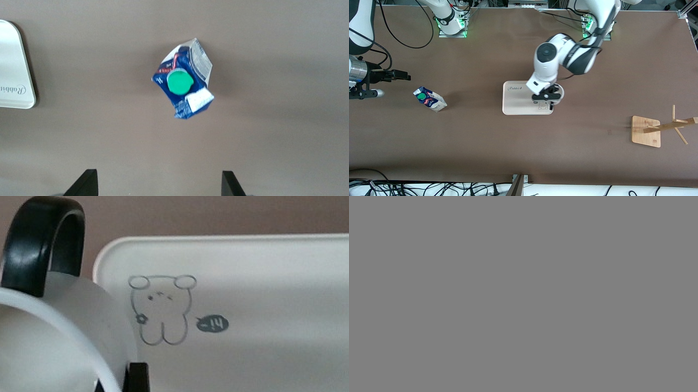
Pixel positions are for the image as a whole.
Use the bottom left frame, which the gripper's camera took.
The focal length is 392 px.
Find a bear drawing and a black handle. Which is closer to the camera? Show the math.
Bear drawing: at (162, 309), depth ≈ 35.0 cm
Black handle: at (42, 244), depth ≈ 13.4 cm
Compare the depths: 13.4 < 35.0
Closer to the camera: black handle
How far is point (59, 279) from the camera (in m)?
0.166
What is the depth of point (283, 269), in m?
0.341
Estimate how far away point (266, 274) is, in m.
0.342
